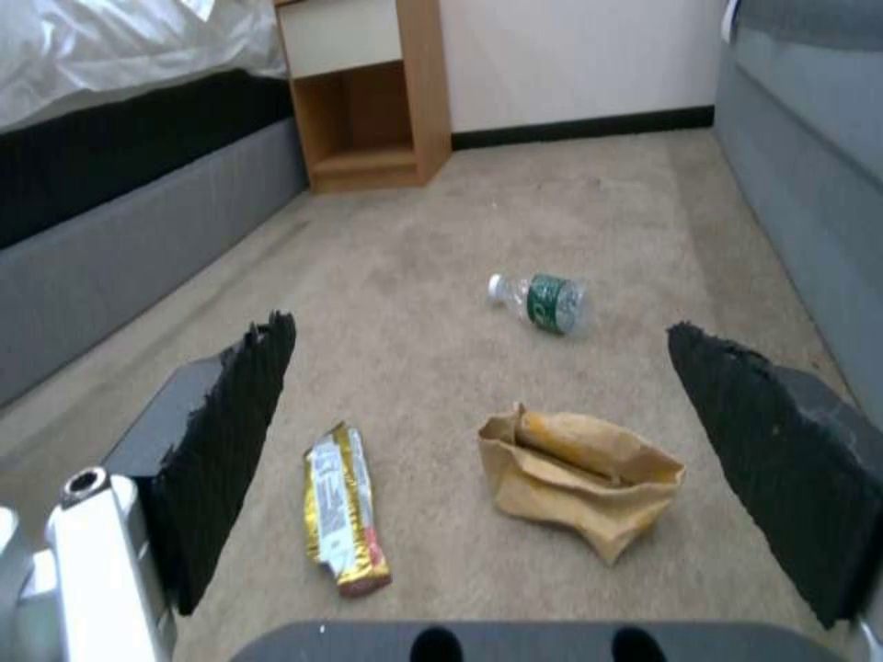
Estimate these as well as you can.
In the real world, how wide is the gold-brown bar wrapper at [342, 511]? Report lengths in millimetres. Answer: The gold-brown bar wrapper at [342, 511]: about 72 mm.
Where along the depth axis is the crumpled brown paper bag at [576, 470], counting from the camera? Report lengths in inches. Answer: It's about 17.3 in away.
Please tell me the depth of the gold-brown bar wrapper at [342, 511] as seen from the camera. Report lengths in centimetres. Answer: About 46.8 cm from the camera.
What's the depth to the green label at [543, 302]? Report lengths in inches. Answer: About 26.4 in.
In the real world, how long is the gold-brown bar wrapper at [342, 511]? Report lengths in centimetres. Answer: My estimate is 16.4 cm.
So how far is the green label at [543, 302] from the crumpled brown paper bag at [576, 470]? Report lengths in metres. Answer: approx 0.268 m
